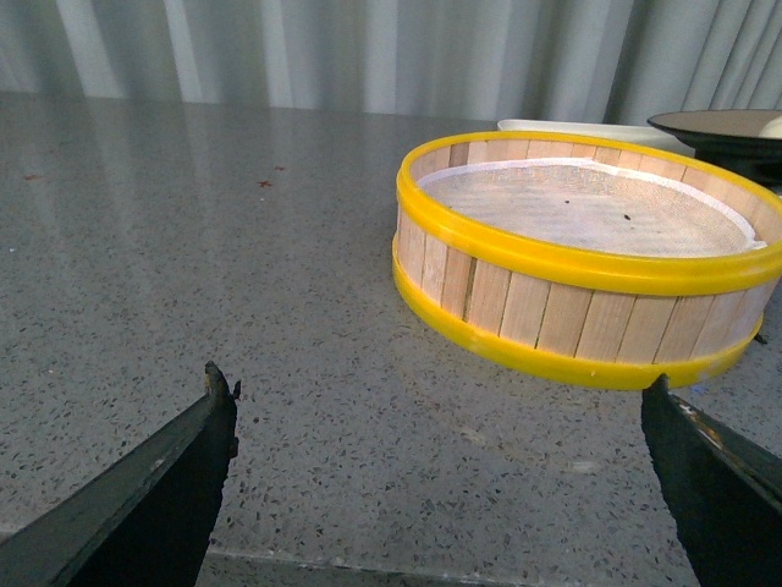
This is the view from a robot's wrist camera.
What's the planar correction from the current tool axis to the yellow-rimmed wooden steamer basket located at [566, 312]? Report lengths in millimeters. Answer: It's 66 mm right and 43 mm down in the gripper's frame.
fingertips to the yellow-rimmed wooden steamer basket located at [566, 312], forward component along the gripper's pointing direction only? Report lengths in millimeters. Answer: About 100 mm.
